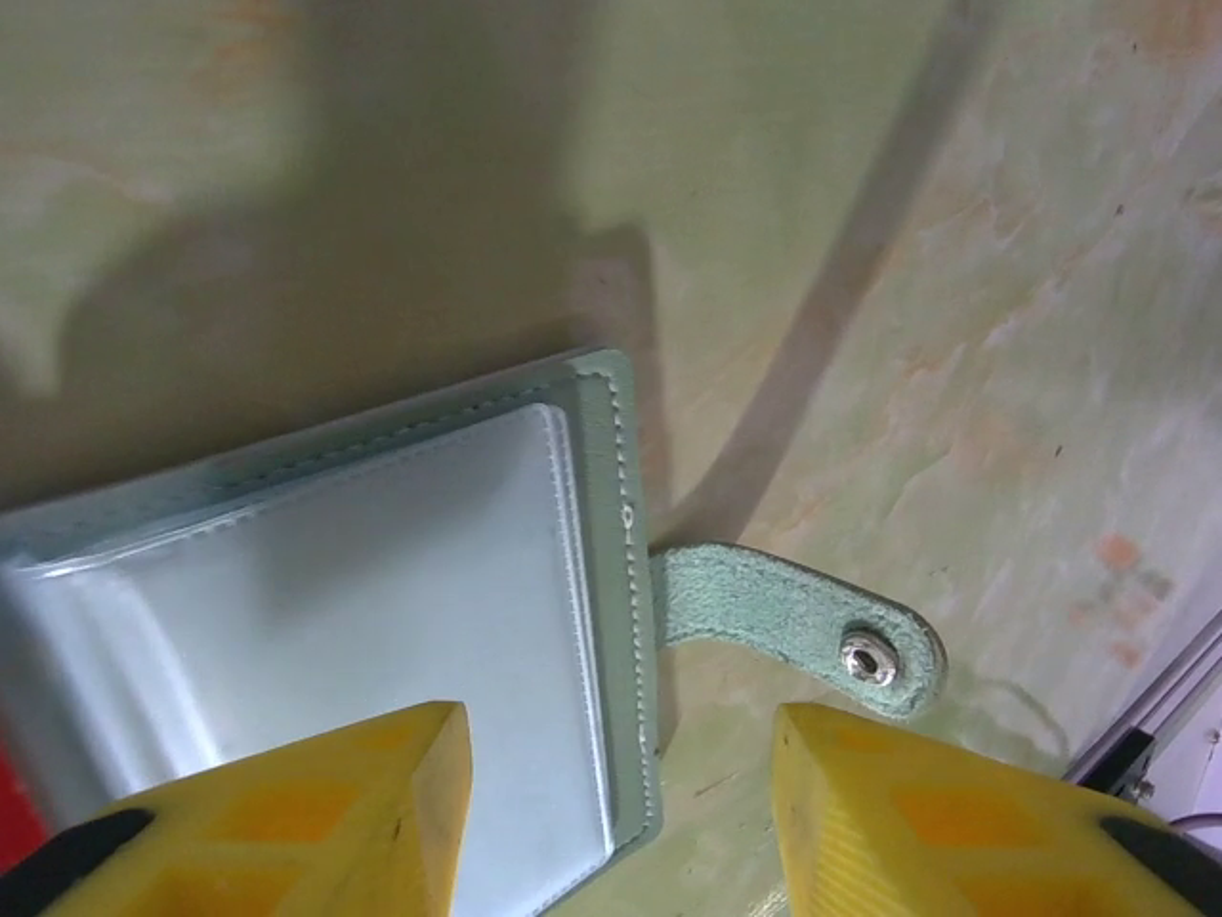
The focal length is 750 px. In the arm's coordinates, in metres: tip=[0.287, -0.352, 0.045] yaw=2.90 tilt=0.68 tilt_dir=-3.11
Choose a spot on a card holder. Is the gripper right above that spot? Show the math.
Card holder: at (384, 575)
Going straight down, the gripper lands at: (530, 619)
Offset right in the picture: about -0.021 m
Offset up in the picture: about 0.013 m
Picture right, in the arm's axes = (cos(yaw), sin(yaw)) = (cos(2.90), sin(2.90)) = (-0.971, 0.239)
Picture up, in the arm's axes = (-sin(yaw), cos(yaw)) = (-0.239, -0.971)
Move = offset right * picture right + offset up * picture up = -0.021 * (-0.971, 0.239) + 0.013 * (-0.239, -0.971) = (0.017, -0.018) m
Goal = tip + move = (0.287, -0.352) + (0.017, -0.018) = (0.304, -0.370) m
Distance to move = sqrt(0.017^2 + (-0.018)^2) = 0.025 m
Lined up (within 0.02 m)? 0.025 >= 0.02, so no
